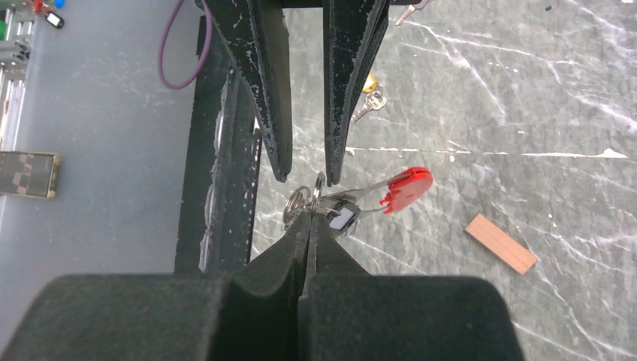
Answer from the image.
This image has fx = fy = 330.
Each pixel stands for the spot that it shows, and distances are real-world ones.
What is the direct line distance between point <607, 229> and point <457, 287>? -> roughly 42.8 cm
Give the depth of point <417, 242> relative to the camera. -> It's roughly 39.5 cm from the lens.
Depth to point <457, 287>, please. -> Depth: 3.2 cm.
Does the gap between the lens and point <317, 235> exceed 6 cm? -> Yep
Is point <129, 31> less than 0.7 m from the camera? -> Yep
